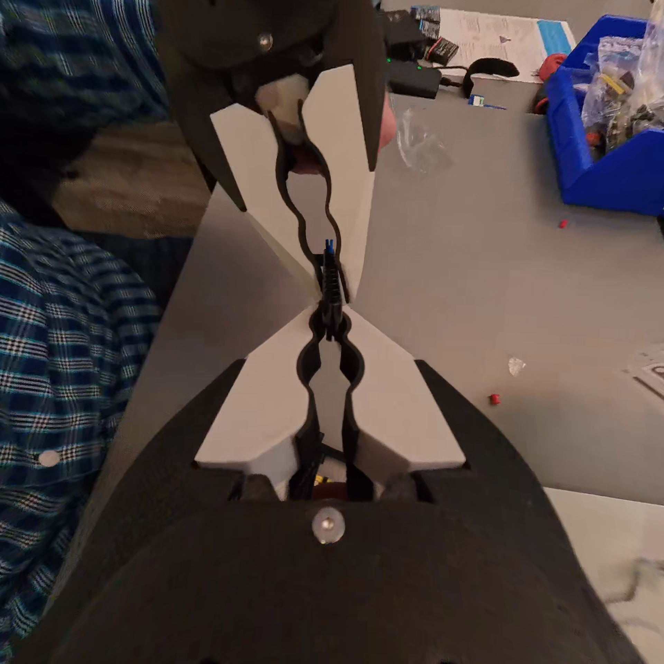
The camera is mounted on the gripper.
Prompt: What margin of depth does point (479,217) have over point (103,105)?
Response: 117 millimetres

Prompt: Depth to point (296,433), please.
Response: 70 millimetres

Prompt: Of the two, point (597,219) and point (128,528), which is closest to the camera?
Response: Point (128,528)

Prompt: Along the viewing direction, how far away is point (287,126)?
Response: 149 millimetres

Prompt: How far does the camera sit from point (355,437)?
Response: 72 millimetres

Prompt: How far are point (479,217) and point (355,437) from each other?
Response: 378 millimetres

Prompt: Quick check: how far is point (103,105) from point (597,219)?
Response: 554 millimetres

